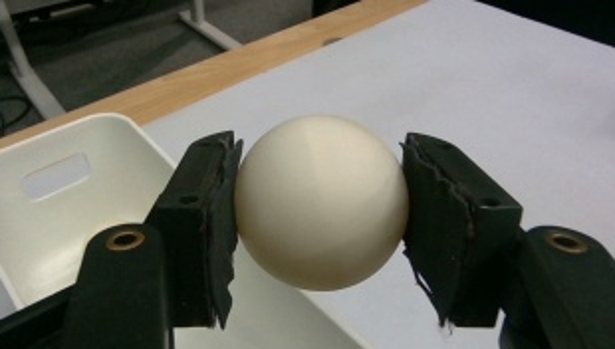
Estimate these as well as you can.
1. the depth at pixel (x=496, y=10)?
around 66.4 centimetres
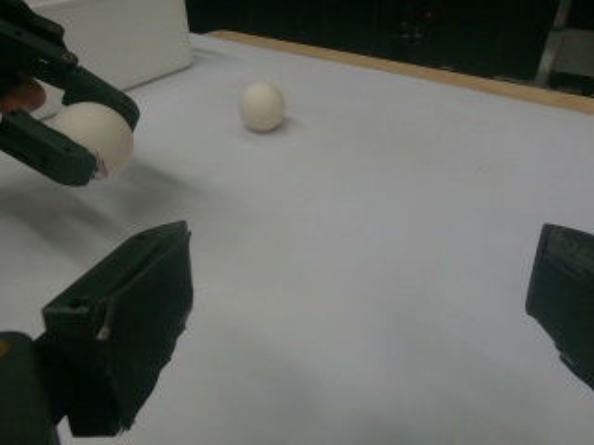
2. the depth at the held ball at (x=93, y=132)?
around 20.5 centimetres
